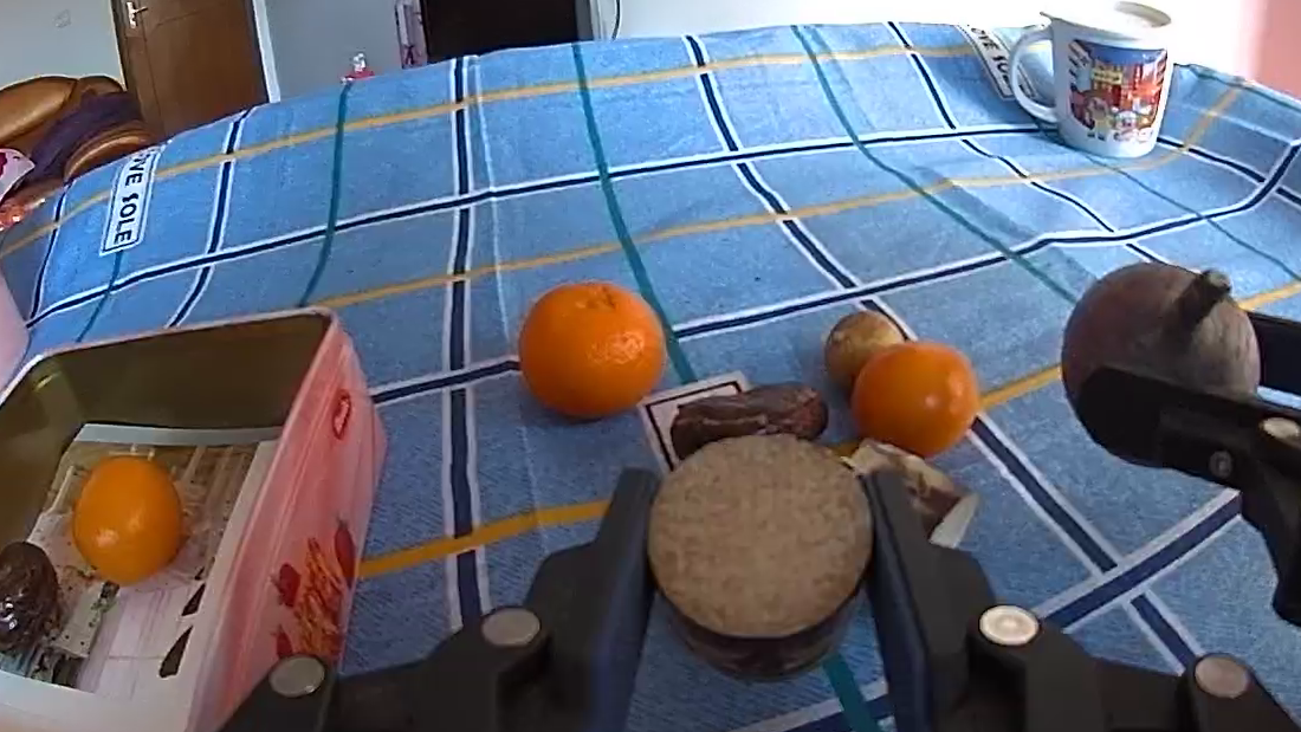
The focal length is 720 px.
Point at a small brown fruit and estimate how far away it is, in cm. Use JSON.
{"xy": [861, 334], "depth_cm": 22.4}
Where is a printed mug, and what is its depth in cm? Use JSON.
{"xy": [1111, 56], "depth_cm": 40.3}
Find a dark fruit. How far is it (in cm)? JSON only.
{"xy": [1157, 317], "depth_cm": 13.7}
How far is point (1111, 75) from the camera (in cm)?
41.2
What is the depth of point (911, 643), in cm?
7.7
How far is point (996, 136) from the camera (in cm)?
46.1
